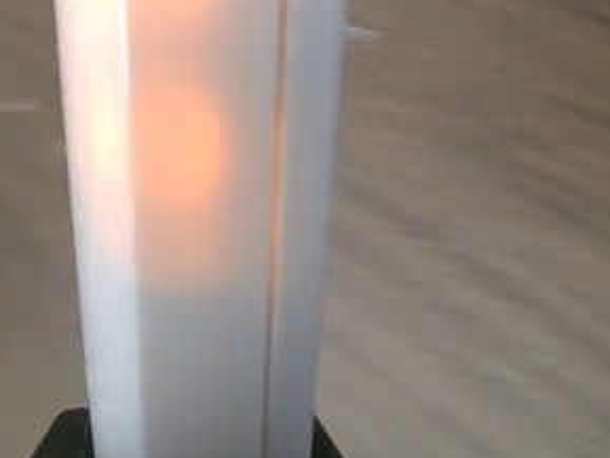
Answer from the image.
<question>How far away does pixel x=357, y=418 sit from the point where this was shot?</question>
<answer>Roughly 22.3 cm.</answer>
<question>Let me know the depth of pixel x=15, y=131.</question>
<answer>Pixel x=15, y=131 sits about 25.1 cm away.</answer>
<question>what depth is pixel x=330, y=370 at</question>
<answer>Depth: 22.4 cm.</answer>
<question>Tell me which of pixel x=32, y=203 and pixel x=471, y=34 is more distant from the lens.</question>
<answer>Pixel x=32, y=203 is further.</answer>
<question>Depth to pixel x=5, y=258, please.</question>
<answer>Close to 26.0 cm.</answer>
